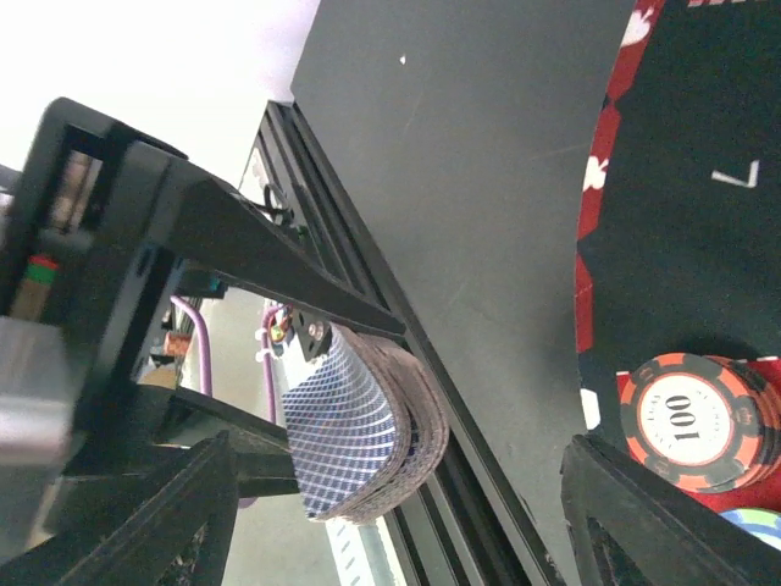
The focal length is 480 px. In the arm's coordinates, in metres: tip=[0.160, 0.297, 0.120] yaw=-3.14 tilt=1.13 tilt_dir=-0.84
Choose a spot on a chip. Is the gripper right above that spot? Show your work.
Chip: pixel (690, 414)
Spot straight below the gripper: (658, 450)
Error right in the picture ≈ 0.011 m
Error up in the picture ≈ 0.011 m
Picture right, in the arm's axes = (cos(yaw), sin(yaw)) = (cos(-3.14), sin(-3.14)) = (-1.000, -0.002)
Picture up, in the arm's axes = (-sin(yaw), cos(yaw)) = (0.002, -1.000)
Move = error right × picture right + error up × picture up = 0.011 × (-1.000, -0.002) + 0.011 × (0.002, -1.000) = (-0.011, -0.011) m
Goal = tip + move = (0.160, 0.297) + (-0.011, -0.011) = (0.149, 0.286) m
Length of the move = √((-0.011)² + (-0.011)²) = 0.016 m
Lined up (within 0.02 m)? 0.016 < 0.02, so yes
